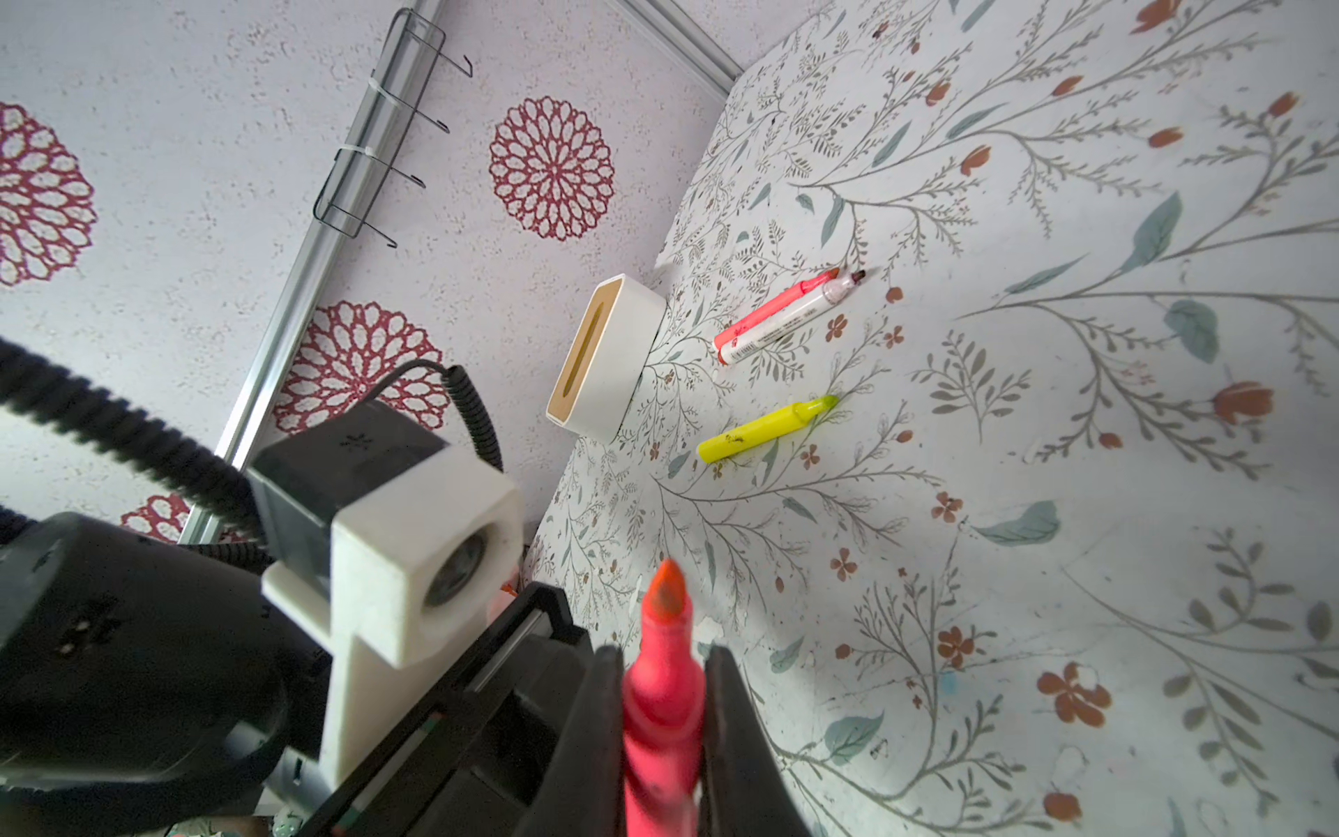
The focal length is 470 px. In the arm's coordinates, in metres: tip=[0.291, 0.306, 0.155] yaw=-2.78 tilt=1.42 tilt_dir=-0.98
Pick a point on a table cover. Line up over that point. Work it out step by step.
Table cover: pixel (1015, 579)
Spot straight below the gripper: (1018, 767)
Gap right in the image ≈ 0.027 m
Gap up in the image ≈ 0.046 m
Image right, in the arm's axes = (cos(yaw), sin(yaw)) = (cos(-2.78), sin(-2.78)) = (-0.935, -0.354)
Image up, in the arm's axes = (-sin(yaw), cos(yaw)) = (0.354, -0.935)
Move = gap right × image right + gap up × image up = 0.027 × (-0.935, -0.354) + 0.046 × (0.354, -0.935) = (-0.009, -0.053) m
New position = tip + move = (0.291, 0.306) + (-0.009, -0.053) = (0.282, 0.253) m
Length of the move = √((-0.009)² + (-0.053)²) = 0.054 m
Already lined up (within 0.02 m)? 0.054 ≥ 0.02, so no
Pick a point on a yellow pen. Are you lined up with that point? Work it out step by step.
Yellow pen: pixel (792, 416)
Spot straight below the gripper: (1018, 767)
Gap right in the image ≈ -0.030 m
Gap up in the image ≈ 0.165 m
Image right, in the arm's axes = (cos(yaw), sin(yaw)) = (cos(-2.78), sin(-2.78)) = (-0.935, -0.354)
Image up, in the arm's axes = (-sin(yaw), cos(yaw)) = (0.354, -0.935)
Move = gap right × image right + gap up × image up = -0.030 × (-0.935, -0.354) + 0.165 × (0.354, -0.935) = (0.086, -0.144) m
New position = tip + move = (0.291, 0.306) + (0.086, -0.144) = (0.377, 0.162) m
Length of the move = √(0.086² + (-0.144)²) = 0.168 m
Lined up (within 0.02 m)? 0.168 ≥ 0.02, so no
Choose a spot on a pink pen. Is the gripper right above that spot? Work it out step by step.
Pink pen: pixel (806, 286)
Spot straight below the gripper: (1018, 767)
Gap right in the image ≈ 0.009 m, ignoring height (the point only appears left of the landing spot because of the viewpoint)
Gap up in the image ≈ 0.248 m
Image right, in the arm's axes = (cos(yaw), sin(yaw)) = (cos(-2.78), sin(-2.78)) = (-0.935, -0.354)
Image up, in the arm's axes = (-sin(yaw), cos(yaw)) = (0.354, -0.935)
Move = gap right × image right + gap up × image up = 0.009 × (-0.935, -0.354) + 0.248 × (0.354, -0.935) = (0.079, -0.235) m
New position = tip + move = (0.291, 0.306) + (0.079, -0.235) = (0.370, 0.071) m
Length of the move = √(0.079² + (-0.235)²) = 0.248 m
Lined up (within 0.02 m)? 0.248 ≥ 0.02, so no
